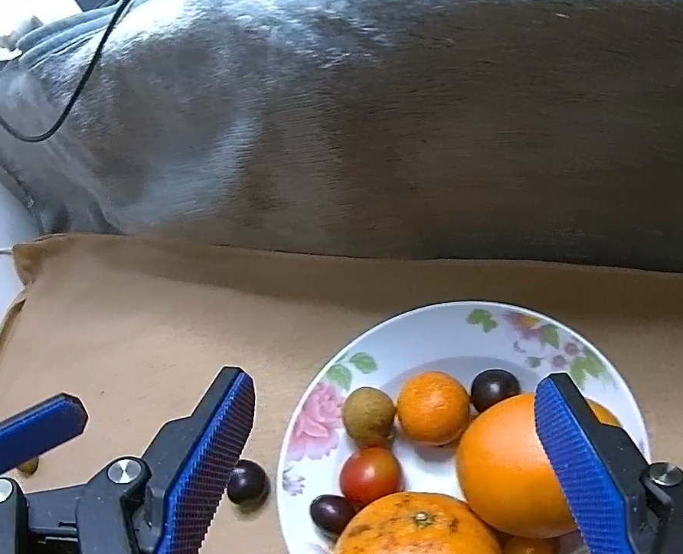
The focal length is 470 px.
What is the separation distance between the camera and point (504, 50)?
0.14 meters

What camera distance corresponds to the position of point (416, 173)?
0.20 metres

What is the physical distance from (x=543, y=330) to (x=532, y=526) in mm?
97

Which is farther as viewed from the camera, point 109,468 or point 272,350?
point 272,350

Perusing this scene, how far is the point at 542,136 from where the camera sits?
16.5 centimetres

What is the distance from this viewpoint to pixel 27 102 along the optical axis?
0.28 meters

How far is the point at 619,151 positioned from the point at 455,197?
0.08 metres

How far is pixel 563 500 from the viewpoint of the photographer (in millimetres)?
147

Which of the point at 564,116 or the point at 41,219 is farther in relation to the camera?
the point at 41,219

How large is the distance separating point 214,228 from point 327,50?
6.38 inches

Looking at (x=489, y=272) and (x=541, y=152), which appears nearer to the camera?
(x=541, y=152)

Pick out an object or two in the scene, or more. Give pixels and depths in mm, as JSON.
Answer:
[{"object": "small mandarin", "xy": [432, 408], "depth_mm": 215}, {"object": "red tomato", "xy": [370, 474], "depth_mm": 214}, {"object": "brown lychee", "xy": [367, 412], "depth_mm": 223}]

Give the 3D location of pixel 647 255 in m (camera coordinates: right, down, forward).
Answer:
(0.158, -0.010, 0.207)

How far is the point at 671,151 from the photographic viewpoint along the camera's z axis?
0.478 feet

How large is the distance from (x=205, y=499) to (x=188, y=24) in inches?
7.39

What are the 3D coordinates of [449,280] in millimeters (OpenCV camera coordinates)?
(62, 2, 269)

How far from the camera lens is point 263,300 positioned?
325mm

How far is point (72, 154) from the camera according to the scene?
0.980 feet
